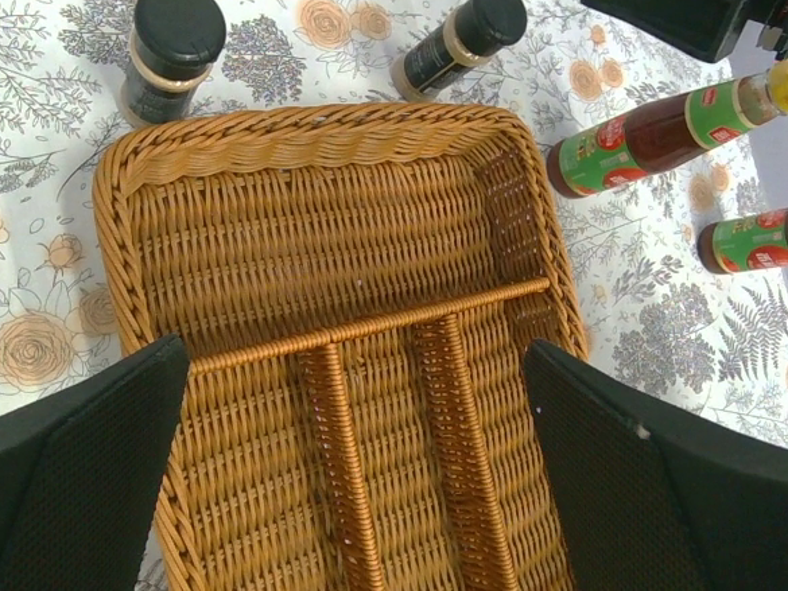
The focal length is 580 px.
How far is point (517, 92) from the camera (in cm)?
49.5
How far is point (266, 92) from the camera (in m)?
0.39
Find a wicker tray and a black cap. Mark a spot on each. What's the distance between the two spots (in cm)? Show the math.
Wicker tray: at (356, 280), depth ~ 39.3 cm
Black cap: at (178, 18), depth ~ 26.2 cm
Gap across the image ~ 14.4 cm
Depth gap = 39.3 - 26.2 = 13.1 cm
Straight-line distance = sqrt(gap across the image**2 + depth gap**2) = sqrt(14.4**2 + 13.1**2) = 19.5 cm
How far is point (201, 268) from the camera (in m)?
0.35
